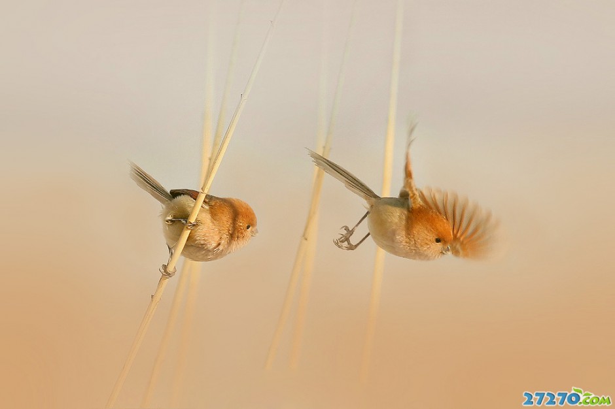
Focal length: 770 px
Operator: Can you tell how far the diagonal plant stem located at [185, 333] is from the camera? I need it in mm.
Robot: 565 millimeters
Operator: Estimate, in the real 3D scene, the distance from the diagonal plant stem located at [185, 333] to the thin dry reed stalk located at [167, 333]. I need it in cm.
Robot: 2.8 centimeters
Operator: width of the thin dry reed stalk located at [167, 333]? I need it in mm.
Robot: 6 millimeters
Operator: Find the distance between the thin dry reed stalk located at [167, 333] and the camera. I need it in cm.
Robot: 53.9 centimeters
